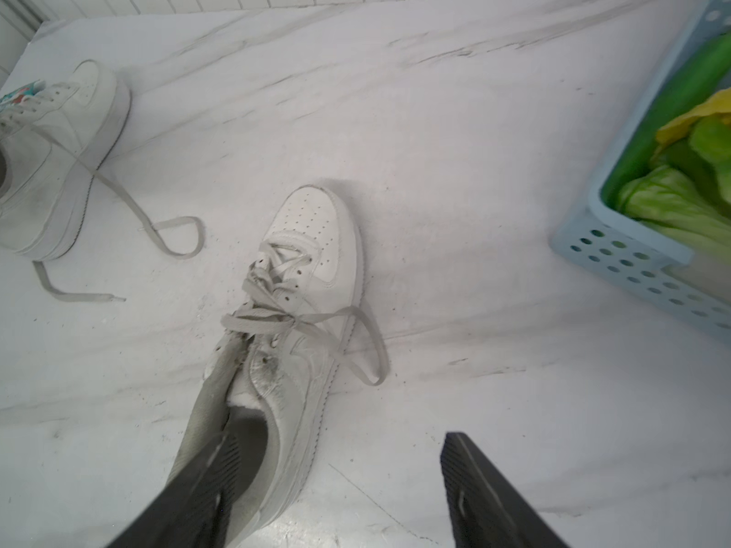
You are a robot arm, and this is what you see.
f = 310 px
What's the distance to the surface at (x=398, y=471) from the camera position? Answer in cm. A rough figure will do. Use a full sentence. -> The distance between the camera and the surface at (x=398, y=471) comes out to 26 cm.
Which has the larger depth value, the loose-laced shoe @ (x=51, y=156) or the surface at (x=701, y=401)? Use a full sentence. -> Of the loose-laced shoe @ (x=51, y=156) and the surface at (x=701, y=401), the one with the larger depth is the loose-laced shoe @ (x=51, y=156).
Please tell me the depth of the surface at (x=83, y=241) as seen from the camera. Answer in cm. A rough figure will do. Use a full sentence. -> From the viewpoint of this photo, the surface at (x=83, y=241) is 37 cm away.
